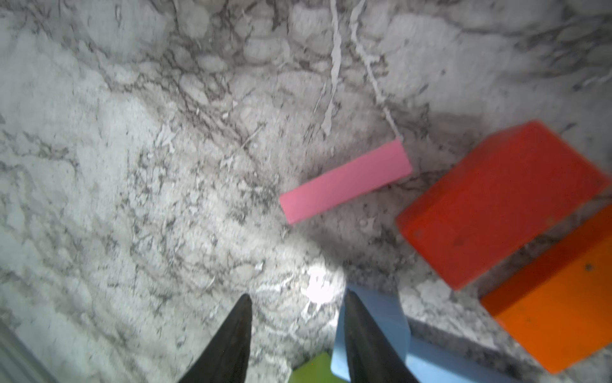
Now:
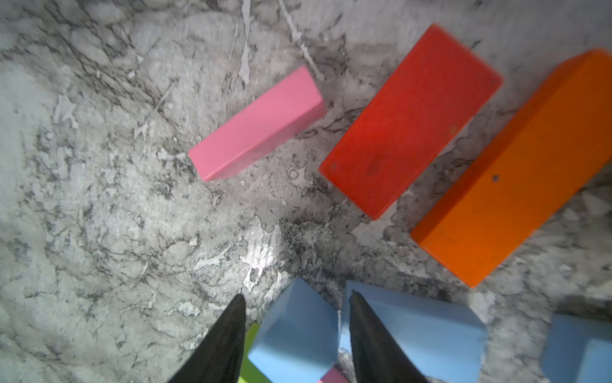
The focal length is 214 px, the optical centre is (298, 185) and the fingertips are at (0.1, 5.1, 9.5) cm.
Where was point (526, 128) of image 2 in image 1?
out of view
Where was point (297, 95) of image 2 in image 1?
[386, 165]
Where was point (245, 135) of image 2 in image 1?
[331, 191]
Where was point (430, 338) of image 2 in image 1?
out of view
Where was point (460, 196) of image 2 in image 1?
[546, 277]
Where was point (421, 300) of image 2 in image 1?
[485, 370]
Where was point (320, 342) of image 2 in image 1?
out of view
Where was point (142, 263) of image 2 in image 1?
[210, 277]
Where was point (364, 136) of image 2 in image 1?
[451, 211]
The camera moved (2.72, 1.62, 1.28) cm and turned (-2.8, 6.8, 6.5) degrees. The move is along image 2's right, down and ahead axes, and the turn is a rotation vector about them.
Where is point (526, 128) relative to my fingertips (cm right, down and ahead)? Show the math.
In image 1: out of view, so can't triangulate
Depth ≈ 8.4 cm
Right of the camera ≈ 9.0 cm
Down from the camera ≈ -2.1 cm
From the fingertips = (right, down, depth) − fingertips = (9.0, -2.1, 8.4) − (0.1, 5.1, 9.5) = (8.9, -7.2, -1.1) cm
If I closed now, would that point be between the fingertips? no
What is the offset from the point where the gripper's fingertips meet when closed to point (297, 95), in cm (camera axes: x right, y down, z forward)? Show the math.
In image 1: (386, 165)
Lens distortion: small
Without the rotation = (386, 165) rotated by (2.8, -6.8, -6.5) degrees = (355, 147)
Disparity in x = 355 − 297 = 58 px
Pixels from centre = 355 − 298 = 57 px
Depth = (focal length × move right − pixels from centre × move ahead) / disparity = (214 × 2.72 − 57 × 1.28) / 58 = (582.08 − 72.96) / 58 = 509.12 / 58 = 8.8 cm
Right of the camera ≈ 0.0 cm
Down from the camera ≈ -3.4 cm
From the fingertips = (right, down, depth) − fingertips = (0.0, -3.4, 8.8) − (0.1, 5.1, 9.5) = (-0.1, -8.5, -0.7) cm
If I closed now, would that point be between the fingertips? no
